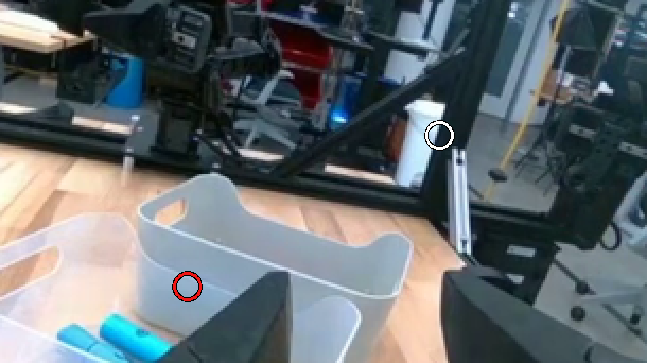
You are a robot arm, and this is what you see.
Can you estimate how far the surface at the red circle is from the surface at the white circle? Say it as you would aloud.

fifty-one centimetres

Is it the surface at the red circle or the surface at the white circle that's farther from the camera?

the surface at the white circle

